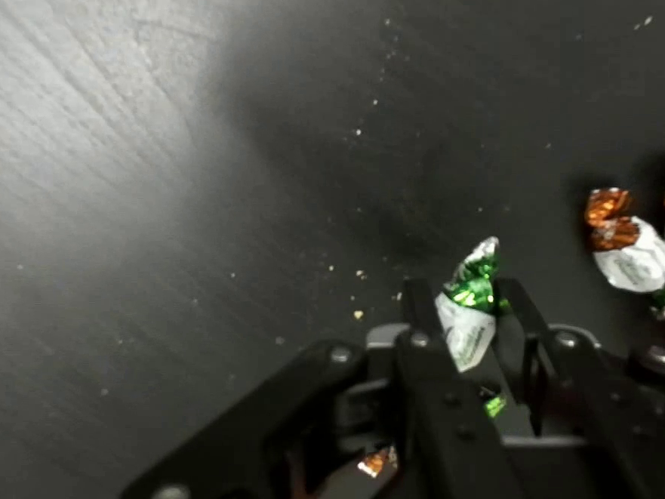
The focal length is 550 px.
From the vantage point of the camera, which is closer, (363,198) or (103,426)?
(363,198)

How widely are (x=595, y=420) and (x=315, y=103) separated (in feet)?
0.414

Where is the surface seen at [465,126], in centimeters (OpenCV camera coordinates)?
(4.4, -4.0, 18.0)

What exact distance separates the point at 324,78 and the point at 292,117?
1.6 cm

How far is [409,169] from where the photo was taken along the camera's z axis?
186 mm

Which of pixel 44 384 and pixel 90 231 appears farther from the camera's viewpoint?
pixel 44 384

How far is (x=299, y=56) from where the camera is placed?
0.173 meters

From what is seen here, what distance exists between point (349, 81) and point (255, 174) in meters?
0.043

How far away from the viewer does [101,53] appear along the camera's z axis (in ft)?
0.569

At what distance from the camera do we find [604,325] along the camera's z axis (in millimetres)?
207

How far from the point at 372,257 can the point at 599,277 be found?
84 millimetres

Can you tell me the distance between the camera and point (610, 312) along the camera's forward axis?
0.671ft

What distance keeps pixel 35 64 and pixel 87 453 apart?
0.490 ft

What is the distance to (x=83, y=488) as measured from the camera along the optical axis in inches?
9.25

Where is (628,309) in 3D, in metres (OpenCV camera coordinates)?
(0.112, 0.023, 0.204)

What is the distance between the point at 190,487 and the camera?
84 mm

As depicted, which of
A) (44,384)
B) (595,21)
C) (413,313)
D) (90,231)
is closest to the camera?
(413,313)

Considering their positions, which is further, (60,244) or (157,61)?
(60,244)

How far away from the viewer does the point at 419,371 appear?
0.109 m

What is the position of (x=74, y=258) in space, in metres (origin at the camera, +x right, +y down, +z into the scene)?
(-0.090, 0.003, 0.198)

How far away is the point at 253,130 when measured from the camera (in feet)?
0.596

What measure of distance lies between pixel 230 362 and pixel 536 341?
12.4cm

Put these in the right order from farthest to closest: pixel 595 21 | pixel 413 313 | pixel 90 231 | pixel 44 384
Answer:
pixel 44 384 > pixel 90 231 > pixel 595 21 > pixel 413 313
